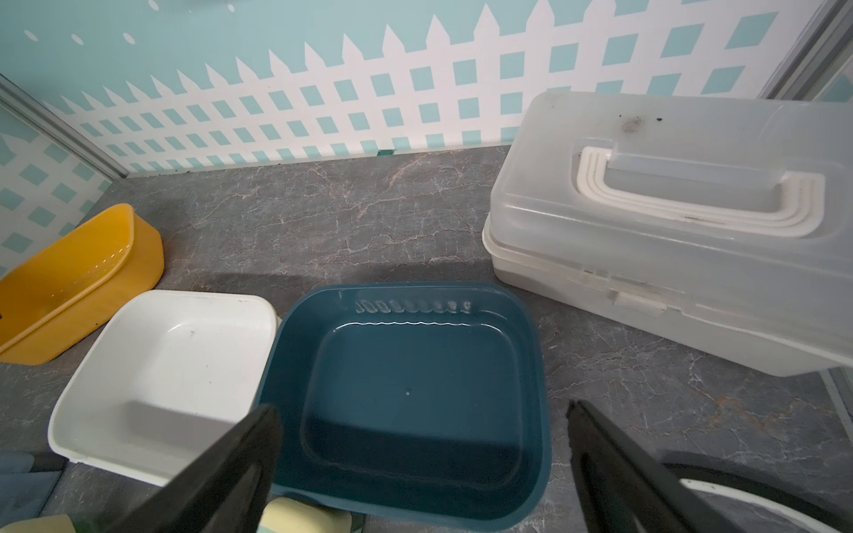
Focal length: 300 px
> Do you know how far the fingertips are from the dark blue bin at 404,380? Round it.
My estimate: 22cm.
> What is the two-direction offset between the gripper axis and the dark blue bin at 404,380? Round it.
The gripper should go 2cm to the left and 15cm down.
